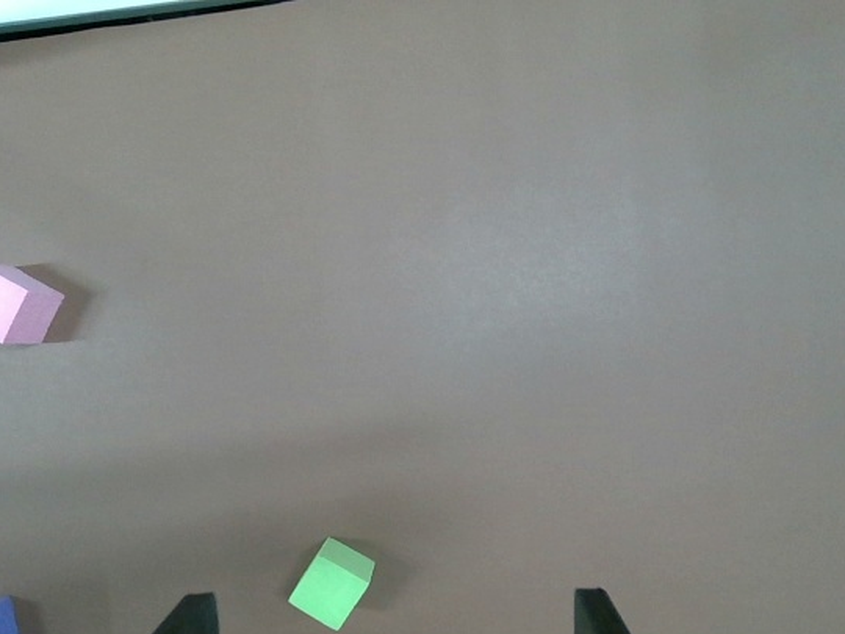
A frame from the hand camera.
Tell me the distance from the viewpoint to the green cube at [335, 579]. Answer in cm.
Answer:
61.1 centimeters.
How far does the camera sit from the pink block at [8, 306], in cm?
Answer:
58.4 centimeters.
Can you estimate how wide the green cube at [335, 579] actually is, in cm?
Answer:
6.0 centimeters.
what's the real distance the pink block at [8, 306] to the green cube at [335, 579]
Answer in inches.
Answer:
16.5 inches.
